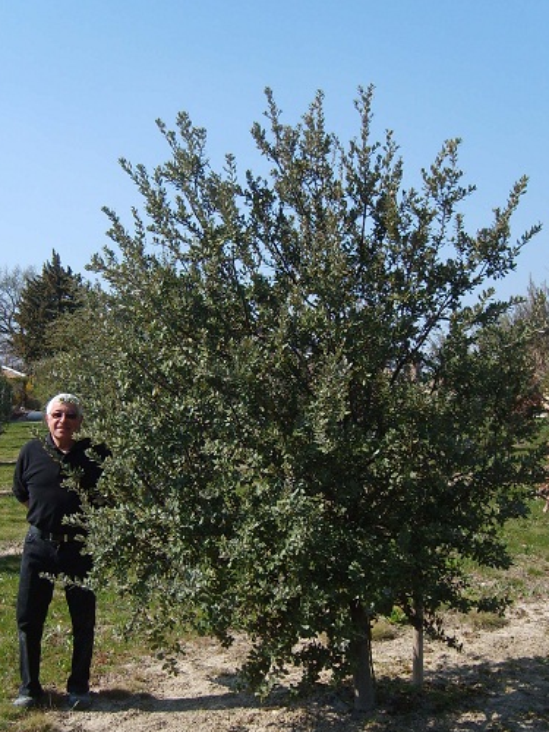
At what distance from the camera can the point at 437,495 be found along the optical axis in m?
4.72

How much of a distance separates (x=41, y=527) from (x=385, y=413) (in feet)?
8.46

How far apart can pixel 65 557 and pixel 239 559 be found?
73.4 inches

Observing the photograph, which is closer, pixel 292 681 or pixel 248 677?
pixel 248 677

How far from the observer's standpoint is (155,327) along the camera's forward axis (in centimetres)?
489

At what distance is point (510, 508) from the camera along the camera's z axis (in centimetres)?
465

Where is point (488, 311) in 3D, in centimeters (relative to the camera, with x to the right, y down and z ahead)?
(124, -32, 484)

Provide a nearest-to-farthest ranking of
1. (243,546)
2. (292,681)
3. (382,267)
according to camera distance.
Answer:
1. (243,546)
2. (382,267)
3. (292,681)

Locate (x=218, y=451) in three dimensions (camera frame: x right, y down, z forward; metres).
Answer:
(-0.30, 0.46, 4.43)

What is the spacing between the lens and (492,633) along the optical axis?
7011mm

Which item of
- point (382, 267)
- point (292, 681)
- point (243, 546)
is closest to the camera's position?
point (243, 546)

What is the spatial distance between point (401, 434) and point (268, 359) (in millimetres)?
845

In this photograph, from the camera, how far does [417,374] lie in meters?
4.89

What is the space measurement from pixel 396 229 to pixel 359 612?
232cm

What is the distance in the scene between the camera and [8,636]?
7.31 meters

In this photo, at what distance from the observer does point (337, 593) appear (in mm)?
4428

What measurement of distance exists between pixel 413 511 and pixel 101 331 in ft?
8.17

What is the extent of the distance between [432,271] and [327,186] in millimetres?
861

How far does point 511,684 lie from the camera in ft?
19.2

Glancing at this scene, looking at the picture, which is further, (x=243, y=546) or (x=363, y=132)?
(x=363, y=132)

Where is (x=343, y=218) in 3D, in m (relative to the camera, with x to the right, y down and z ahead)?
(0.42, -0.91, 5.15)

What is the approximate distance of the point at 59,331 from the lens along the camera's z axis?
2321cm
